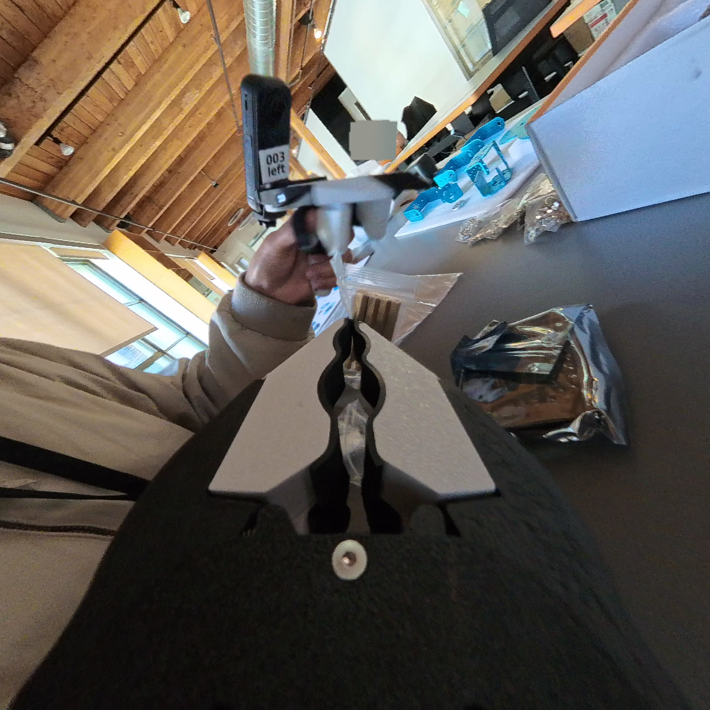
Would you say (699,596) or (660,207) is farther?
(660,207)

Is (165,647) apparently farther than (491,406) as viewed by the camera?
No

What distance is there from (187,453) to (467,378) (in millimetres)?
155

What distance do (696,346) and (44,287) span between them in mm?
3881

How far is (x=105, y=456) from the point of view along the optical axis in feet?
0.857

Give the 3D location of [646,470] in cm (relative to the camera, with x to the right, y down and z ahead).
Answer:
(11.2, 4.4, 11.4)

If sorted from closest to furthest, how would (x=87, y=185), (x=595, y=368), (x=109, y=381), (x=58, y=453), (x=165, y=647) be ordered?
(x=165, y=647) → (x=595, y=368) → (x=58, y=453) → (x=109, y=381) → (x=87, y=185)

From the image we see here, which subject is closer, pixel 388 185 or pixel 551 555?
pixel 551 555

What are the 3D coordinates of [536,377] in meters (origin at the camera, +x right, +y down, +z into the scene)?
(0.091, 0.011, 0.149)

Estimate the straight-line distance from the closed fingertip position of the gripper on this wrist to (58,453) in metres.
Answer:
0.267

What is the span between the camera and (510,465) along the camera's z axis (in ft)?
0.228

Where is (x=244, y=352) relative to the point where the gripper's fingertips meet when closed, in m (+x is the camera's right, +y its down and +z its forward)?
(-0.127, 0.013, 0.195)

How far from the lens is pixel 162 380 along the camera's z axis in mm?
396

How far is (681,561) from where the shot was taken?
0.308ft

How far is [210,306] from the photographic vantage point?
4812 mm

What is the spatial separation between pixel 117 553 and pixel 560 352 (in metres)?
0.178

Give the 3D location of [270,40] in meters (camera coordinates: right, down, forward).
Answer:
(-1.100, -4.094, 3.878)

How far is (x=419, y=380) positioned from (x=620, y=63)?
0.944ft

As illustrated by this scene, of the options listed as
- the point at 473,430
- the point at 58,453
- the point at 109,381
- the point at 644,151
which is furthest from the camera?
the point at 109,381

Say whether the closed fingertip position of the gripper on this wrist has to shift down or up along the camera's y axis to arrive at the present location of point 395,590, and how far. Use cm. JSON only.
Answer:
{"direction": "down", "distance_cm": 5.2}

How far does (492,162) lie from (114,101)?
5.175 meters

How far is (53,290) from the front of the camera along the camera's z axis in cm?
268.1

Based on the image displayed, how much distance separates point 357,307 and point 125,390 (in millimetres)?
331

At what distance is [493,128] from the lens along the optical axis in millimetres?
585

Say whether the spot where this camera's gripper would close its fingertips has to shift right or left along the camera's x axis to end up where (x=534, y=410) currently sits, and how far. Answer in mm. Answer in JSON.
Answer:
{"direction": "right", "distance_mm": 85}

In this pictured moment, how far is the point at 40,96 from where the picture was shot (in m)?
2.609

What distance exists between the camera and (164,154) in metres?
4.771
